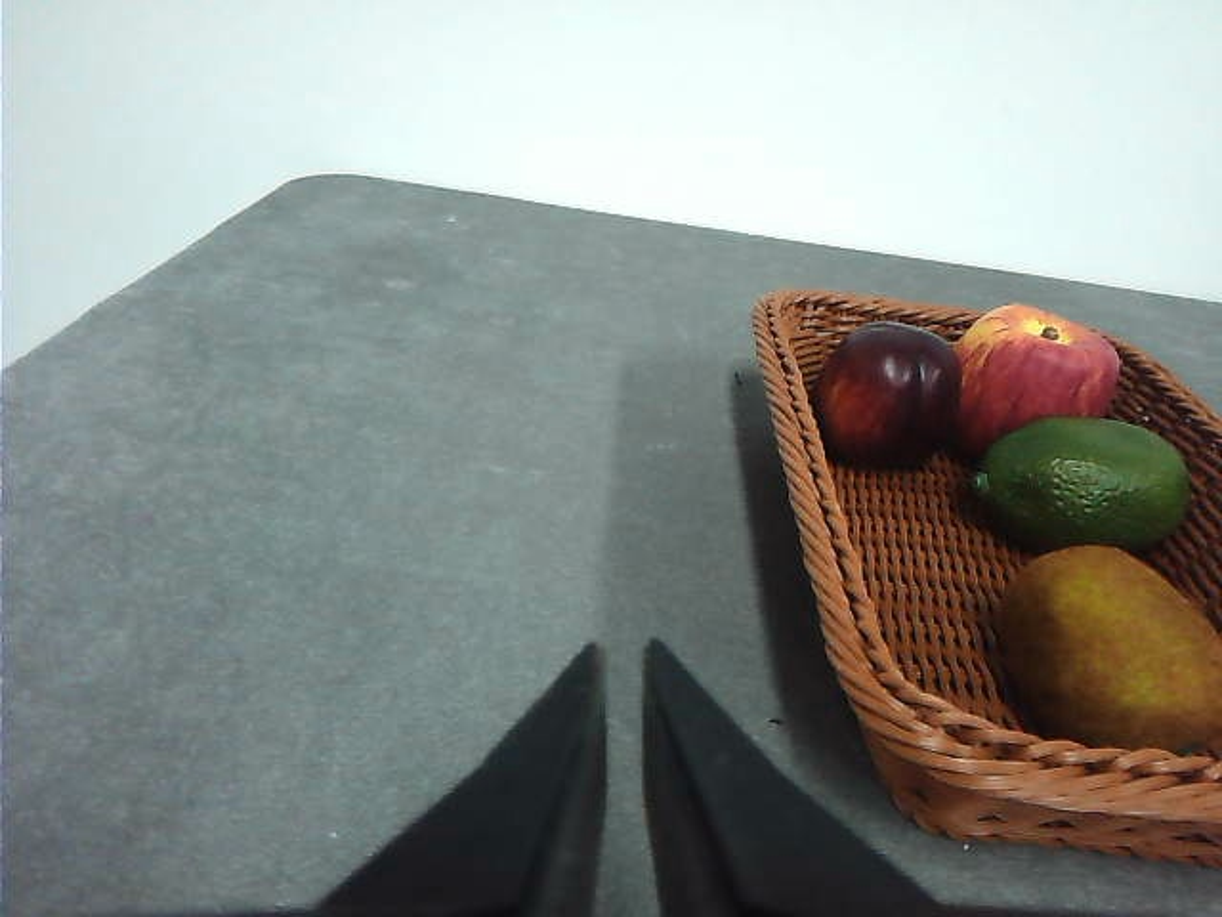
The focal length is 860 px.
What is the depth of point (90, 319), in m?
0.435
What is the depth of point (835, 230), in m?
0.713
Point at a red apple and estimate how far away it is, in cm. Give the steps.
Position in the image: (1033, 363)
Opposite edges: (961, 389), (1109, 342)
Size in the image = √((1109 - 961)² + (389 - 342)²) = 155 px
Real size ≈ 6.6 cm
Distance = focal length × real size / size in the image = 860 × 6.6 / 155 = 36.6 cm
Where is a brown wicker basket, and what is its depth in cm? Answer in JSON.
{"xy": [909, 574], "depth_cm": 33.2}
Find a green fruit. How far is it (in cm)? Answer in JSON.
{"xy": [1062, 482], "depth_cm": 33.1}
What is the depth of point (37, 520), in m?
0.305
